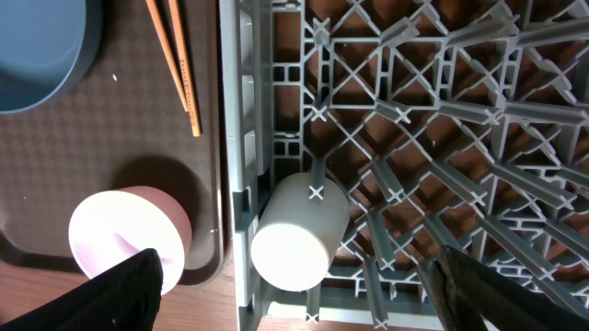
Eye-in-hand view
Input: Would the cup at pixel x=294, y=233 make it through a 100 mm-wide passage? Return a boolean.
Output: true
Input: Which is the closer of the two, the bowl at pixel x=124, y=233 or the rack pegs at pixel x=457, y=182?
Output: the rack pegs
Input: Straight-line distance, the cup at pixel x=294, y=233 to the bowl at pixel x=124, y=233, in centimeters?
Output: 22.6 cm
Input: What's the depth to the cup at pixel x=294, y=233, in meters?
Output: 0.209 m
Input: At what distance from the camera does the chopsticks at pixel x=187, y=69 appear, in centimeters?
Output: 27.5 cm
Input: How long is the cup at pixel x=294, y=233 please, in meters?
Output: 0.090 m
